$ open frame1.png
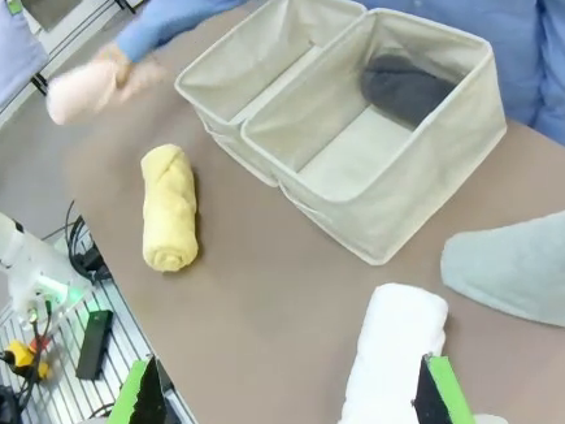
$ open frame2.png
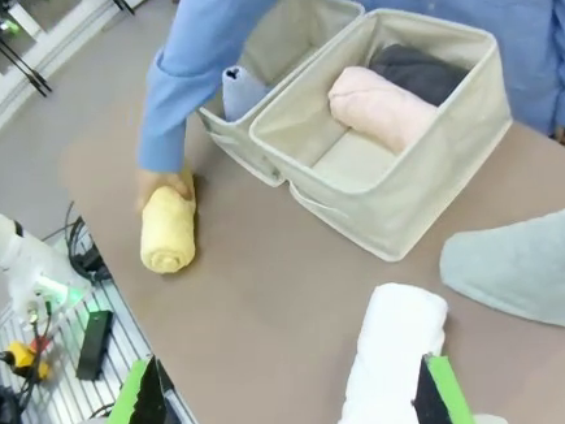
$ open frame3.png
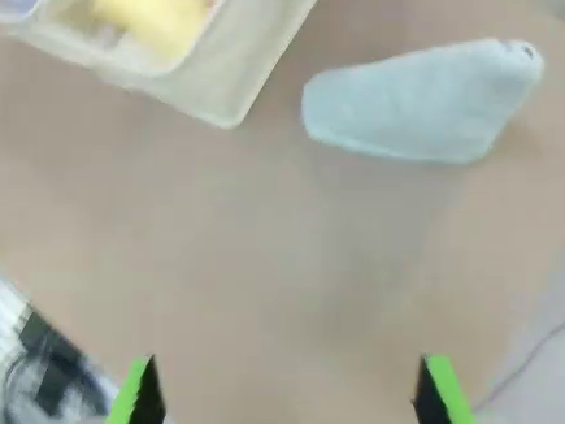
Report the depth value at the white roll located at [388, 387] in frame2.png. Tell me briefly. Somewhere near 426mm.
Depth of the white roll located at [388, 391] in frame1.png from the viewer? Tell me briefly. The depth is 424mm.
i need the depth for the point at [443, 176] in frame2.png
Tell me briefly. Close to 556mm.
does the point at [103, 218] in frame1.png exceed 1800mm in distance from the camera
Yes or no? No
